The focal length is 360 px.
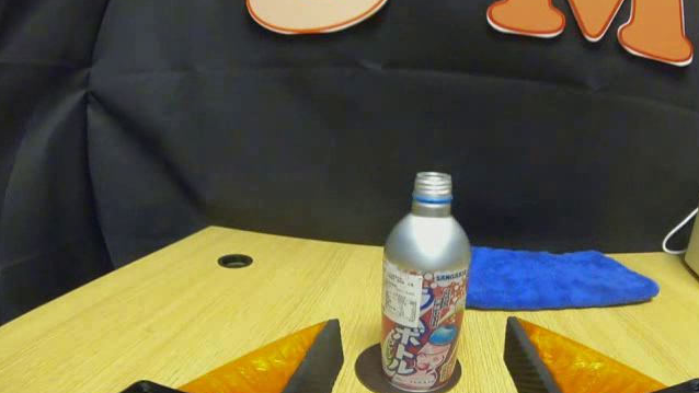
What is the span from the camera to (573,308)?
346 mm

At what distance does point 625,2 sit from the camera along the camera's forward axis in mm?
324

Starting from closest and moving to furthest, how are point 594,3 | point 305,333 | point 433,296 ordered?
point 305,333 < point 433,296 < point 594,3

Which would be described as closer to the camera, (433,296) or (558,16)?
(433,296)

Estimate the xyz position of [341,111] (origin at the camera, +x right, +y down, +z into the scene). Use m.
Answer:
(-0.015, -0.145, 0.512)

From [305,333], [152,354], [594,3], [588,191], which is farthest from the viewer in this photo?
[588,191]

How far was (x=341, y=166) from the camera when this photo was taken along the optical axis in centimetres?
54.3

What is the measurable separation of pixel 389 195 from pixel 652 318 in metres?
0.43

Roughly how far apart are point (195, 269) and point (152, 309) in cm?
12.0

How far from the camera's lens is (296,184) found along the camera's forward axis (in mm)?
573

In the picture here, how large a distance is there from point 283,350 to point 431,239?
120mm

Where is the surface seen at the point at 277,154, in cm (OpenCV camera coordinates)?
(-11.9, -7.5, 56.3)

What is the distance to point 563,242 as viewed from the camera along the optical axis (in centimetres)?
49.9

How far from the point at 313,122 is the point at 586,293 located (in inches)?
18.70

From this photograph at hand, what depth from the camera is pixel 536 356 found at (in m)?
0.10

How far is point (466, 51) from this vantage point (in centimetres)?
43.5

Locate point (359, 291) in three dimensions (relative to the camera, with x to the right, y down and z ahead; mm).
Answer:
(10, 135, 422)

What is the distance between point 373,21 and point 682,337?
2.037 ft

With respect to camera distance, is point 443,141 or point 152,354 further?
point 443,141

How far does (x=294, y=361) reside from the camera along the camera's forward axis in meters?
0.12

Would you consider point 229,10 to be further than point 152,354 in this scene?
Yes

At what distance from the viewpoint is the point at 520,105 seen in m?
0.44

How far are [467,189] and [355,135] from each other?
193 millimetres
